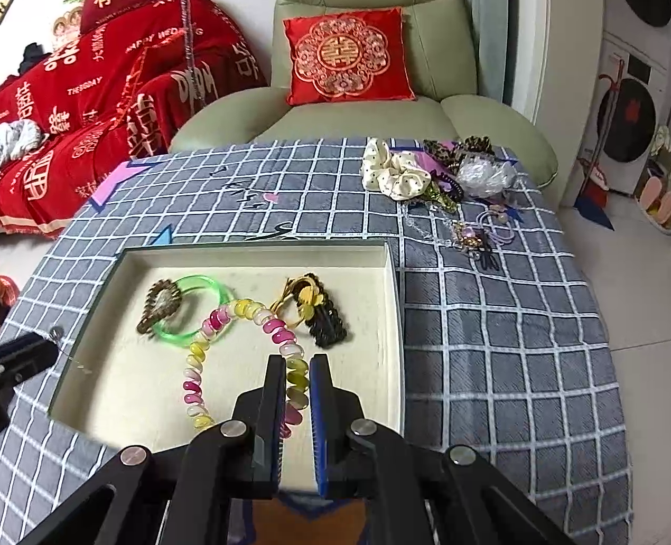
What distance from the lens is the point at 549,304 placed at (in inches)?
11.06

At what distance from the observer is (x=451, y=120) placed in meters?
0.814

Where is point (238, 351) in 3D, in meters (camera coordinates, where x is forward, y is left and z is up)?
(0.260, 0.081, -0.067)

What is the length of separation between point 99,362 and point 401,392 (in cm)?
27.8

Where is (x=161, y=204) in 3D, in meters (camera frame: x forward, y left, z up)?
(0.419, 0.251, 0.102)

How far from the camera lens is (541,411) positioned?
0.699ft

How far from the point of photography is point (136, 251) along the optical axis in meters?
0.315

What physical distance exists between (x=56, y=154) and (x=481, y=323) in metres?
1.601

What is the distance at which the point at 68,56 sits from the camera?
1.054 meters

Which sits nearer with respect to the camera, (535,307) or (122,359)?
(122,359)

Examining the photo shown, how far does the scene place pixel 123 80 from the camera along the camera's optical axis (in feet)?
3.770

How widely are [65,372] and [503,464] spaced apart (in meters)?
0.379

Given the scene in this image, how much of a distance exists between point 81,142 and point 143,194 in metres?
0.972

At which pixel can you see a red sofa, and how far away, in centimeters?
(92, 103), 120.2 centimeters

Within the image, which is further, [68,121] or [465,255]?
[68,121]

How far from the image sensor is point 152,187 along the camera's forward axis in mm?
457

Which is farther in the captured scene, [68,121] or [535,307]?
[68,121]

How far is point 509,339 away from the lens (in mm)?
260

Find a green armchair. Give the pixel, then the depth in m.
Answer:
(444, 55), 0.910 m

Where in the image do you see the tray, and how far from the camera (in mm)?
(113, 388), 233 mm
